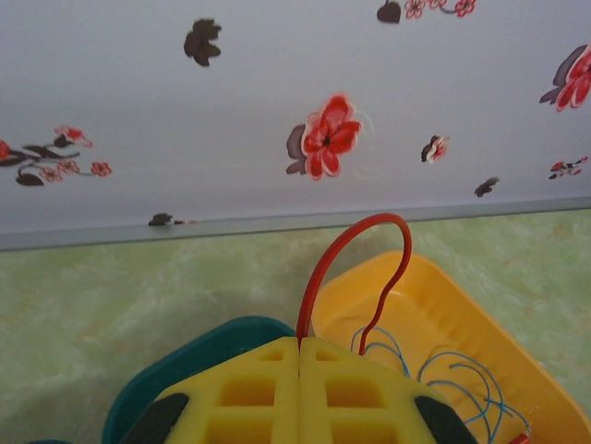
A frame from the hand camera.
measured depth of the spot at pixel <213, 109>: 0.37 m
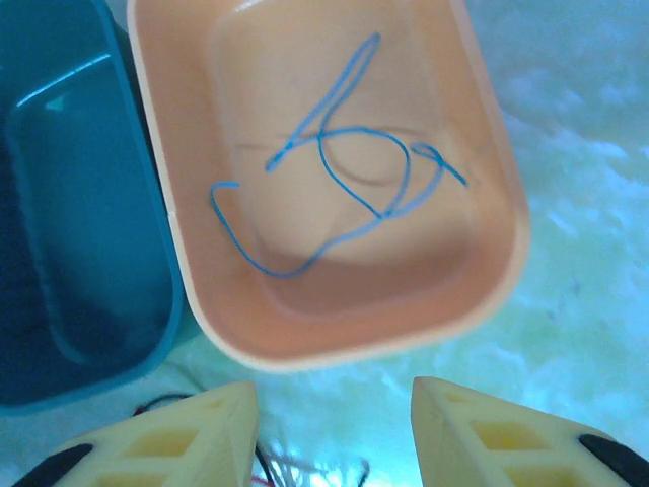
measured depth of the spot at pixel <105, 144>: 0.29 m
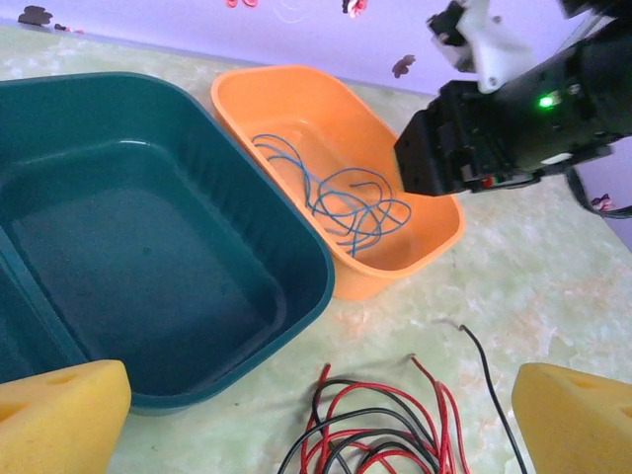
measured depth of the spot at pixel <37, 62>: 0.36 m
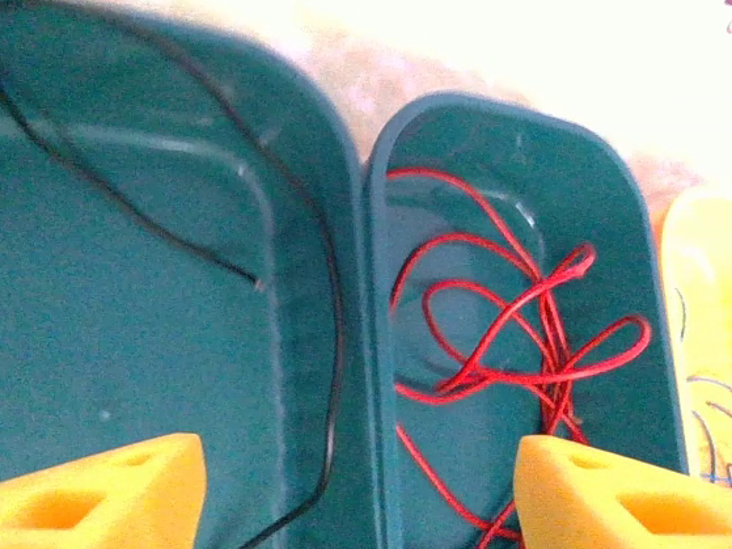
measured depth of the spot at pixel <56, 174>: 0.19 m
